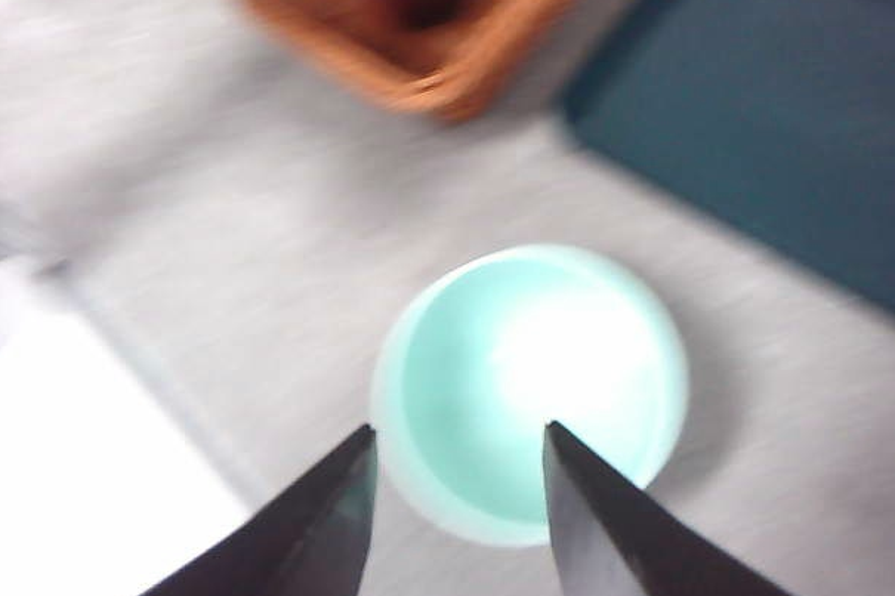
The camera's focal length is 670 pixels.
Prompt: What lateral correction lines the TCP up with the dark tray seen at (756, 86) in centimeters? Leave out the unit. Use signs: + is left.
Response: -15.2

Prompt: Does the wicker basket seen at (332, 5) lie left or right of the jaws?
Response: left

Prompt: How far is the teal bowl seen at (536, 334) beyond where the jaws currently end, along the gripper axis in centimeters? Leave out the unit.
Response: 19.5

